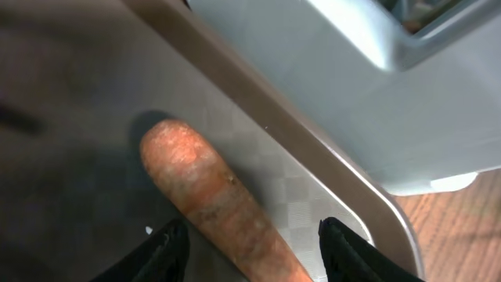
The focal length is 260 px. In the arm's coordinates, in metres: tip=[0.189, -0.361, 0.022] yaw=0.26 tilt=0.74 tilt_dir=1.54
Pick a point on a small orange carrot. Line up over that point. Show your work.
Small orange carrot: at (205, 192)
Going straight down, the gripper lands at: (248, 230)
Gap right in the picture ~ -0.017 m
Gap up in the picture ~ 0.014 m
Picture right, in the arm's axes = (cos(yaw), sin(yaw)) = (cos(0.26), sin(0.26)) = (0.966, 0.257)
Picture up, in the arm's axes = (-sin(yaw), cos(yaw)) = (-0.257, 0.966)
Move = gap right * picture right + gap up * picture up = -0.017 * (0.966, 0.257) + 0.014 * (-0.257, 0.966) = (-0.020, 0.009) m
Target = tip + move = (0.189, -0.361) + (-0.020, 0.009) = (0.169, -0.352) m
Length of the move = sqrt((-0.020)**2 + 0.009**2) = 0.022 m
Lined up before the move (within 0.02 m)? 0.022 >= 0.02, so no
